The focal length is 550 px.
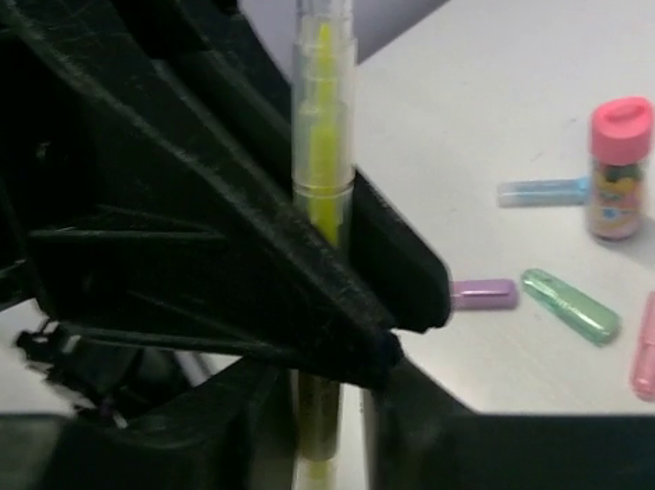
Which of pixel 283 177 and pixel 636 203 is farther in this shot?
pixel 636 203

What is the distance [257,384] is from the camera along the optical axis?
0.093 metres

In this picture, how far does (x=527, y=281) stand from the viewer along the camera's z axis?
450 millimetres

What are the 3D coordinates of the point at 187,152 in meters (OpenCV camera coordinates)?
(-0.024, -0.016, 0.096)

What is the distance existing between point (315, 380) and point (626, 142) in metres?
0.344

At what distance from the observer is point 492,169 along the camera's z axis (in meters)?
0.549

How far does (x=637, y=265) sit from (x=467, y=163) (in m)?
0.199

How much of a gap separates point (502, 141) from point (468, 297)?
20.0 centimetres

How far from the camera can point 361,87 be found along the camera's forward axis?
70.9cm

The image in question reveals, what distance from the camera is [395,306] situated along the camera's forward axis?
101mm

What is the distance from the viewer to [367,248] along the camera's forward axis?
100mm

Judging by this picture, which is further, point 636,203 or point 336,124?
point 636,203

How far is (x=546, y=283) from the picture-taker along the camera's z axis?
44.1 centimetres

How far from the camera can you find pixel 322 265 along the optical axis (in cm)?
9.2

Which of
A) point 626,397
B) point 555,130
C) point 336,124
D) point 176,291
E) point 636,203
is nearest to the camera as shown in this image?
point 336,124

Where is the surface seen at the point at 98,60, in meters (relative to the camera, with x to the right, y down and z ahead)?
(-0.040, -0.032, 0.096)

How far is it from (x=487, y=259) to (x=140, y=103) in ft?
1.407

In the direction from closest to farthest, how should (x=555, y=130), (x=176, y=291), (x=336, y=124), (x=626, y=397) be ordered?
(x=336, y=124) → (x=176, y=291) → (x=626, y=397) → (x=555, y=130)

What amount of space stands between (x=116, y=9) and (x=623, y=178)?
0.386 metres

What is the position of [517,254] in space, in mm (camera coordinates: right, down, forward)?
(169, 8, 478)

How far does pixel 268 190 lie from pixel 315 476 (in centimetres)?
7.2

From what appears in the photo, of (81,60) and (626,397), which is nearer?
(81,60)

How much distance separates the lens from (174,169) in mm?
99
